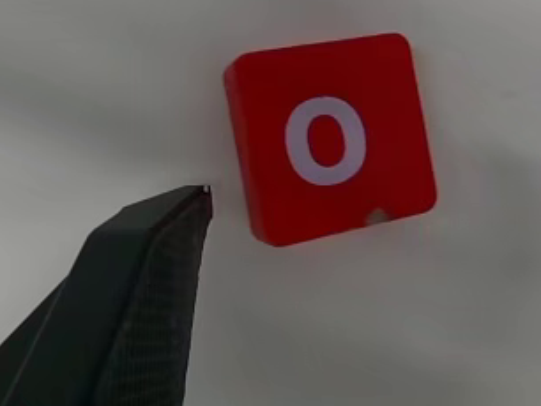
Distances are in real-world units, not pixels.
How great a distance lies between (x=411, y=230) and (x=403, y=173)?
11mm

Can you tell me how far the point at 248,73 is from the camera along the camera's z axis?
11.9cm

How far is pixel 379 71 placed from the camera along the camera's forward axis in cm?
12.6

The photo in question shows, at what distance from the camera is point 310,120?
12.1 cm

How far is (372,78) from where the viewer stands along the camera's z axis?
0.410ft

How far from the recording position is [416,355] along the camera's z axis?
12.4 centimetres

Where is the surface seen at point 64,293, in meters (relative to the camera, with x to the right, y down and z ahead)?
(-0.020, 0.009, 0.071)

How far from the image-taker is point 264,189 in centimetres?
11.9

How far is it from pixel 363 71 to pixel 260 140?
23mm

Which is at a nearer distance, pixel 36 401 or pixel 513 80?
pixel 36 401

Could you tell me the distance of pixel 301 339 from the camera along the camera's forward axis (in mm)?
120

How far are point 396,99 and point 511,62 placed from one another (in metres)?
0.030

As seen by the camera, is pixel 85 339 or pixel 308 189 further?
pixel 308 189

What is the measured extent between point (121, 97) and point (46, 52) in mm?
14

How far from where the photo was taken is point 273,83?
0.120 meters

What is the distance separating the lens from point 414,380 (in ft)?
0.404

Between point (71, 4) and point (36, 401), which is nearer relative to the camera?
point (36, 401)

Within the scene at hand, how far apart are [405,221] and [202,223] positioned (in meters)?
0.043

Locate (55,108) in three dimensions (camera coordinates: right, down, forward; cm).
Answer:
(-3.5, -1.6, 11.8)

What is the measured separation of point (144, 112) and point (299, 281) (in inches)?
1.55

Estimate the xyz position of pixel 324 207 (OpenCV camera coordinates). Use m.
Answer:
(0.009, 0.001, 0.121)
